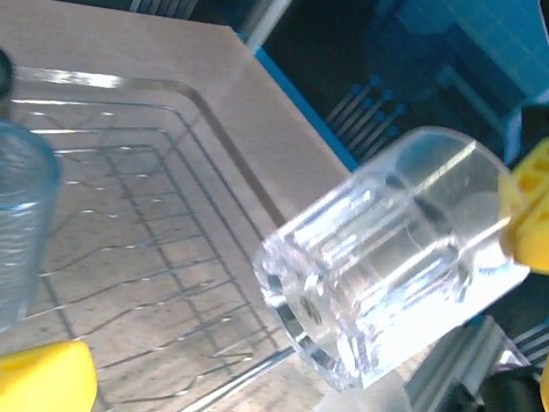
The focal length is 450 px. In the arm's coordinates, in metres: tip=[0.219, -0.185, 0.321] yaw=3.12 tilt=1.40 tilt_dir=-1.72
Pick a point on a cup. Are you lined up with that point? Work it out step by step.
Cup: pixel (391, 251)
Where the gripper would land if it went straight down: below the picture
Offset right in the picture ≈ 0.038 m
Offset up in the picture ≈ 0.060 m
Picture right, in the arm's axes = (cos(yaw), sin(yaw)) = (cos(3.12), sin(3.12)) = (-1.000, 0.022)
Picture up, in the arm's axes = (-sin(yaw), cos(yaw)) = (-0.022, -1.000)
Move = offset right × picture right + offset up × picture up = 0.038 × (-1.000, 0.022) + 0.060 × (-0.022, -1.000) = (-0.039, -0.059) m
New position = tip + move = (0.219, -0.185) + (-0.039, -0.059) = (0.180, -0.244) m
Distance to move = √((-0.039)² + (-0.059)²) = 0.071 m
Lined up (within 0.02 m)? 0.071 ≥ 0.02, so no
